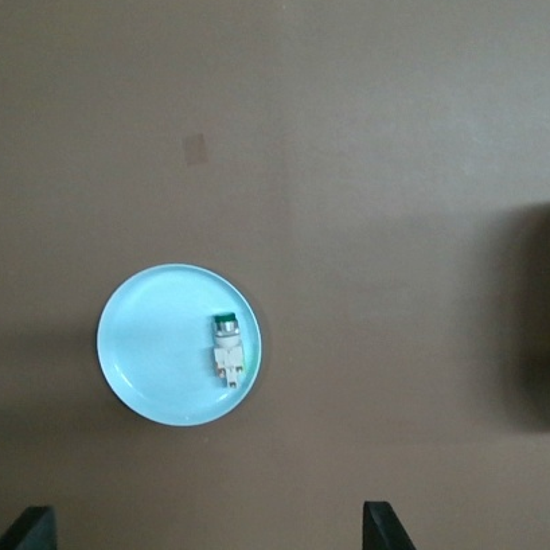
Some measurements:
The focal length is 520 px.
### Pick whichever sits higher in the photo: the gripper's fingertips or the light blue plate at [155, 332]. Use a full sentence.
The light blue plate at [155, 332] is higher in the photo.

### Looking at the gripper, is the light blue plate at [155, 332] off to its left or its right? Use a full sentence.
From the hand's current position, the light blue plate at [155, 332] is to the left.

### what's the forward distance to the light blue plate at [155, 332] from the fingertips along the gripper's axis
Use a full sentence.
Projected onto the approach axis, the distance from the fingertips to the light blue plate at [155, 332] comes to 17.0 in.

